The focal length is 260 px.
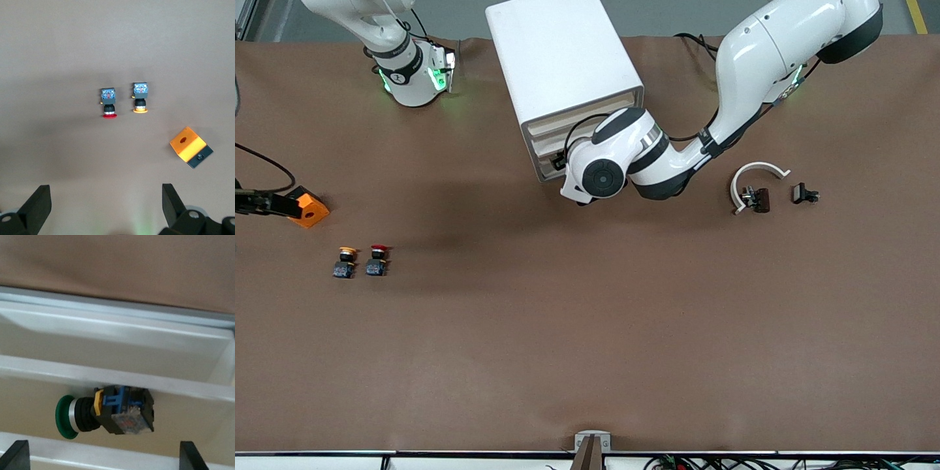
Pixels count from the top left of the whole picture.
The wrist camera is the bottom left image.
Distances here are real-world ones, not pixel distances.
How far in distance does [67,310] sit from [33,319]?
1.43 inches

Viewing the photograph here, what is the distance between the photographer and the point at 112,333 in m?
0.260

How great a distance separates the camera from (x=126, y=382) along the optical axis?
19.8 centimetres

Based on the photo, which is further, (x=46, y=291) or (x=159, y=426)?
(x=46, y=291)

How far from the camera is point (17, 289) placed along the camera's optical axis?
0.844 feet

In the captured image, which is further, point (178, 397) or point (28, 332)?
point (28, 332)

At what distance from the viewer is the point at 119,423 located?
0.663 ft

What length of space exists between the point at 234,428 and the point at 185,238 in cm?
15.4

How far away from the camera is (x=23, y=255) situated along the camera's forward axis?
23.2 cm

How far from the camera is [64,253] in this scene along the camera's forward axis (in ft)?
0.736

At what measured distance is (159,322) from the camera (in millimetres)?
245

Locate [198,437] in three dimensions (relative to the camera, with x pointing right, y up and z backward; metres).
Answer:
(0.075, -0.079, -0.232)

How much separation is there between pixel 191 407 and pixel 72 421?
99 mm

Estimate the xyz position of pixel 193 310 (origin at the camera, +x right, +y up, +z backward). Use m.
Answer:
(0.073, 0.040, -0.245)

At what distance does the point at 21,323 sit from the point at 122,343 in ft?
0.348

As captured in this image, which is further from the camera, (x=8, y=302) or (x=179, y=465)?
(x=8, y=302)

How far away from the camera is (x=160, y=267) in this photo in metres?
0.219
